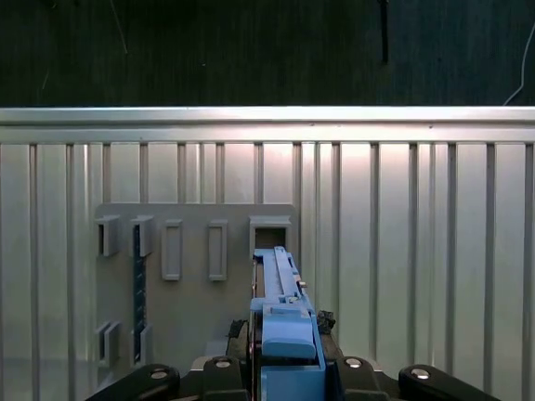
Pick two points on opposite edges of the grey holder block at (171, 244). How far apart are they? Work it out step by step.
True size ≈ 6.0 cm
Endpoints: (170, 279), (172, 219)
Size in pixels = √((172 − 170)² + (279 − 219)²) = 60 px
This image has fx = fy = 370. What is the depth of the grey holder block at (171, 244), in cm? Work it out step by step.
Depth = focal length × true size / size in pixels = 370 × 6.0 / 60 = 37.0 cm
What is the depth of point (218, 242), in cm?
36.6
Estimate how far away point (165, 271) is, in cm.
36.4
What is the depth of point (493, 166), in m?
0.37
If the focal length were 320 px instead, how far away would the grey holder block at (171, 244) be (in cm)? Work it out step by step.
Depth = focal length × true size / size in pixels = 320 × 6.0 / 60 = 32.0 cm
